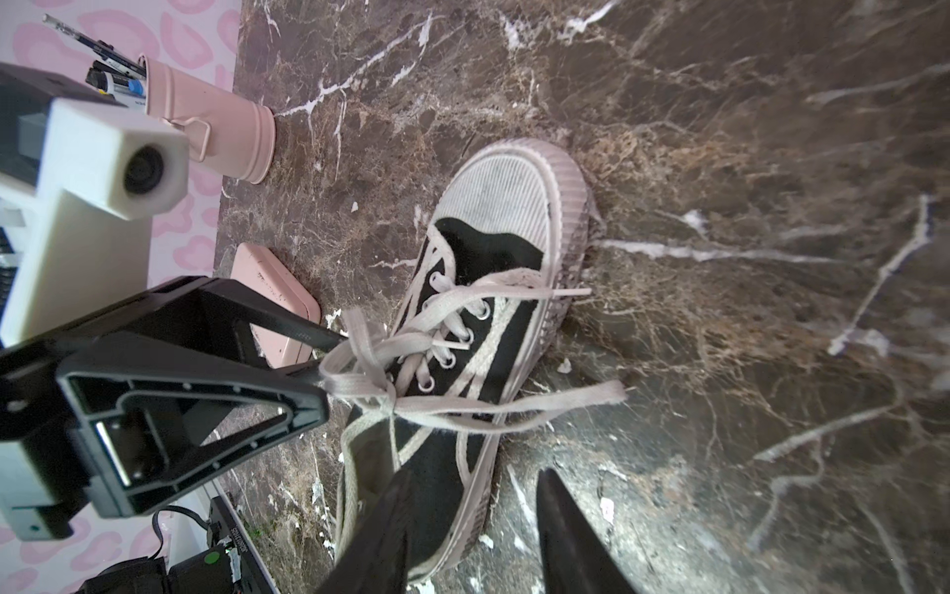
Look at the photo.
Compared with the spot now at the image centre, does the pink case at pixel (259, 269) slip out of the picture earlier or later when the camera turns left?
Later
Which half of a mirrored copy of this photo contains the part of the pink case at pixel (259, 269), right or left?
Right
